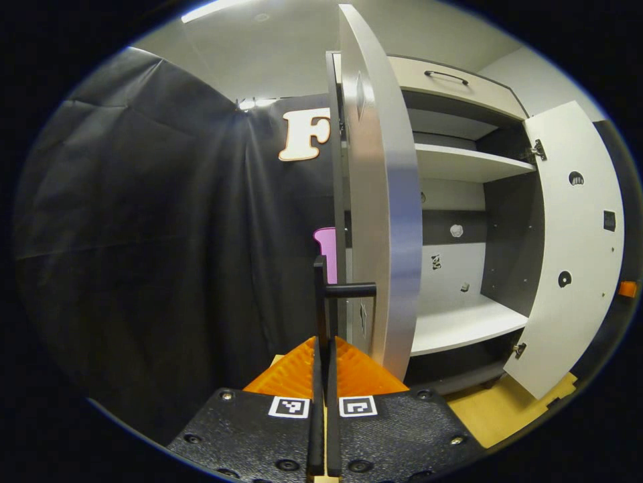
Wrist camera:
Q: Where in the image do you see the shoe cabinet, and how far from the camera (in centimeters)?
A: (467, 322), 45.5cm
Q: Compute the depth of the surface at (475, 154) in camera coordinates.
A: Somewhere near 33.2cm.
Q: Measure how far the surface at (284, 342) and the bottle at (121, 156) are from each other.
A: I can't spot any bottle.
